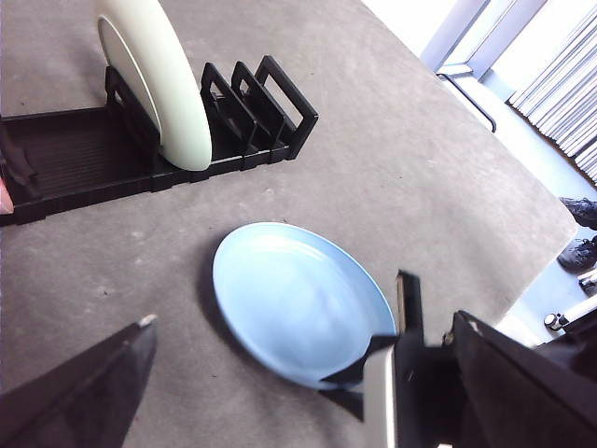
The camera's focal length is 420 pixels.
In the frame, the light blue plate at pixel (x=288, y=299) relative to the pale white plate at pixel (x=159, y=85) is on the right.
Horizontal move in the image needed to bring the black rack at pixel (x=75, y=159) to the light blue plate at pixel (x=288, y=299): right.
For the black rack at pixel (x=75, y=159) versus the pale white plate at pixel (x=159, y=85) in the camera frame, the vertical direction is down.
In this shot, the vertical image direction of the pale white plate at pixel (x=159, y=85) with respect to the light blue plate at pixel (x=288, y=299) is up.
